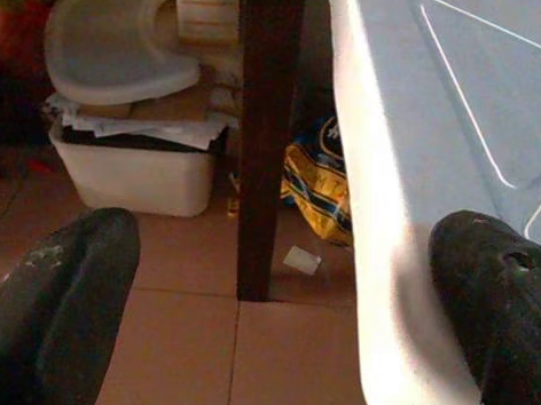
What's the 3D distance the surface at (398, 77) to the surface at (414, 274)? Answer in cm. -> 10 cm
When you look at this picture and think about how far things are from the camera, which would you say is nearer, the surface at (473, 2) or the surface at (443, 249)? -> The surface at (443, 249)
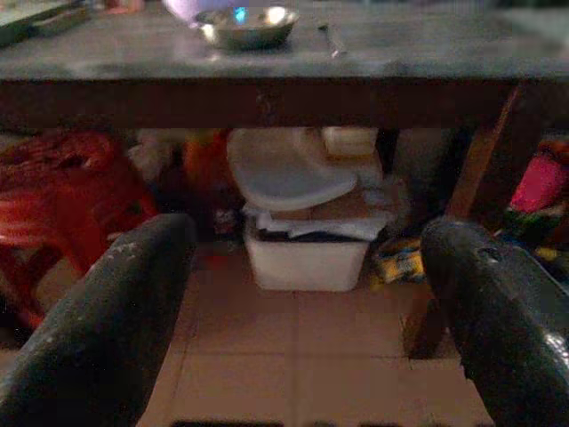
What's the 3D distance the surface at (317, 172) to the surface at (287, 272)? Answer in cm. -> 27 cm
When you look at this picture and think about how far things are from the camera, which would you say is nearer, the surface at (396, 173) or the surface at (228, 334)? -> The surface at (228, 334)
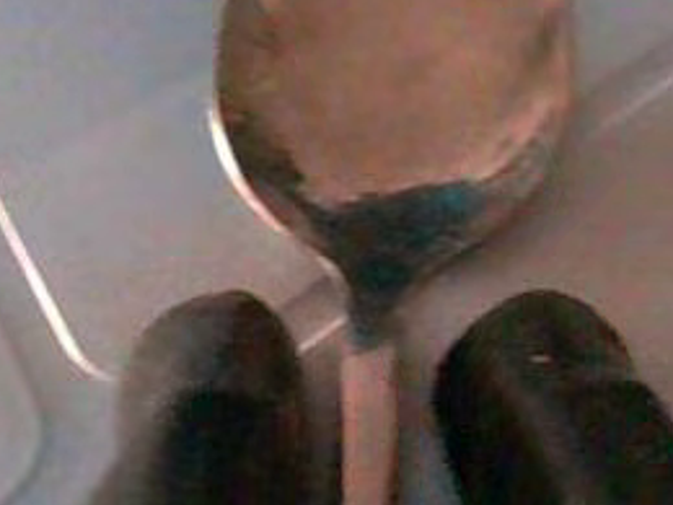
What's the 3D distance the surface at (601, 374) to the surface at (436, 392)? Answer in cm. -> 2 cm
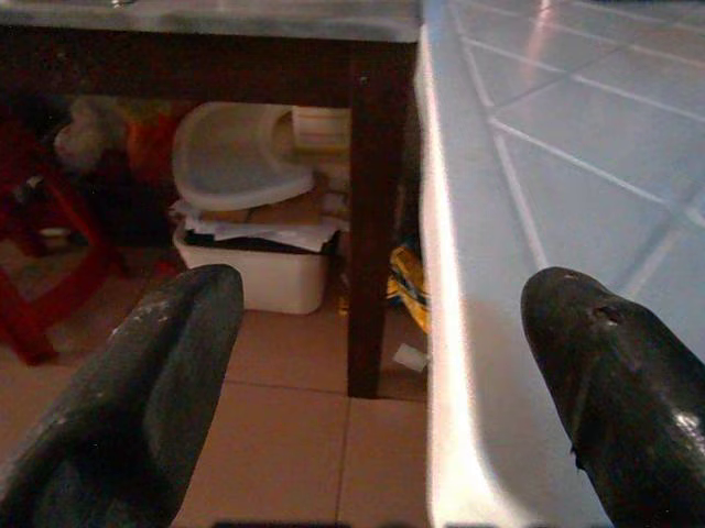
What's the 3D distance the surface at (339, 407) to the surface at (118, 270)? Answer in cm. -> 60 cm
